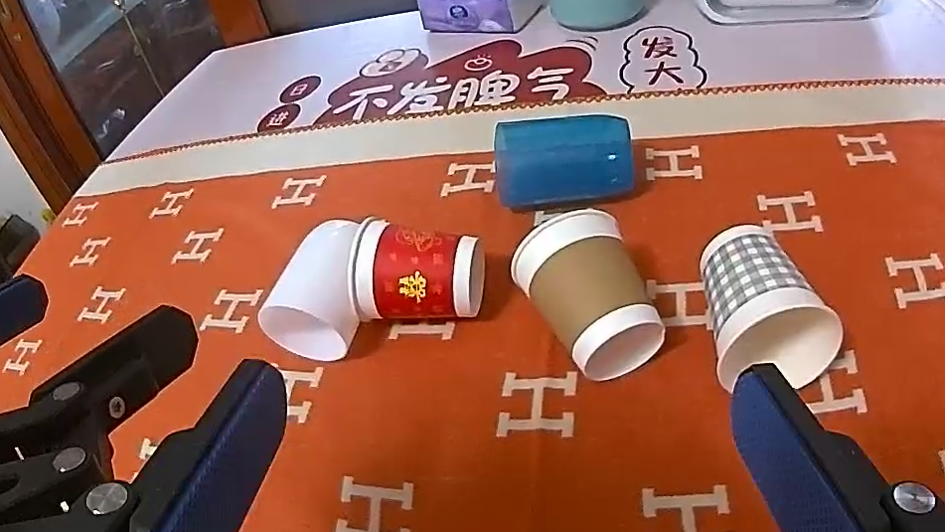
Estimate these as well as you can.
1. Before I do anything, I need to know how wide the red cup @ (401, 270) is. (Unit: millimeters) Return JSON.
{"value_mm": 57}
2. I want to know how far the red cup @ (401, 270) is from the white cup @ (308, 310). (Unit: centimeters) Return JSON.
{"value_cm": 6.6}
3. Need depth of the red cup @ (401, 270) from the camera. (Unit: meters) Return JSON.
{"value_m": 0.380}
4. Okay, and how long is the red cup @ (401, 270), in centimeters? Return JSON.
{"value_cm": 8.5}
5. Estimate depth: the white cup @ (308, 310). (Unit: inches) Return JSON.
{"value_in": 14.5}
